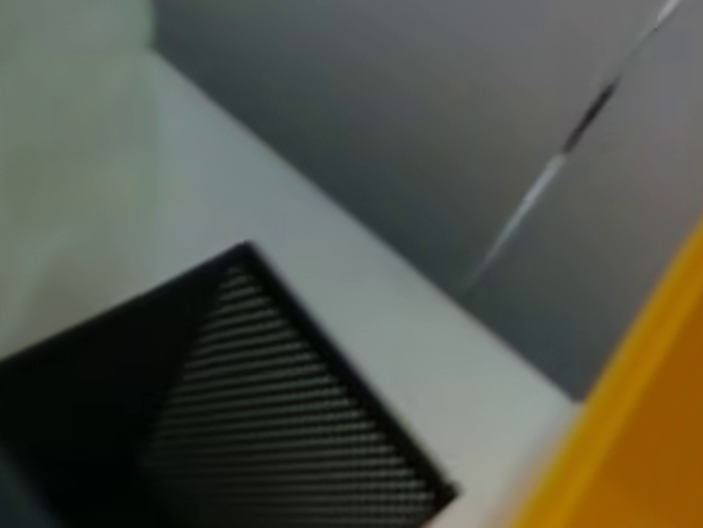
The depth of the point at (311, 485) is 29.6 cm.
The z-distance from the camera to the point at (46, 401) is 26.8 cm.
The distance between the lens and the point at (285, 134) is 49.5 cm.
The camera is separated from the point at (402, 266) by 43.6 cm.
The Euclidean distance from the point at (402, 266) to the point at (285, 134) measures 8.8 cm.
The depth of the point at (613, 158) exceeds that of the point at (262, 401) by 14.0 cm.
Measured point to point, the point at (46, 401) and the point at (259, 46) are 23.7 cm apart.
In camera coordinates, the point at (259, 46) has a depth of 47.8 cm.
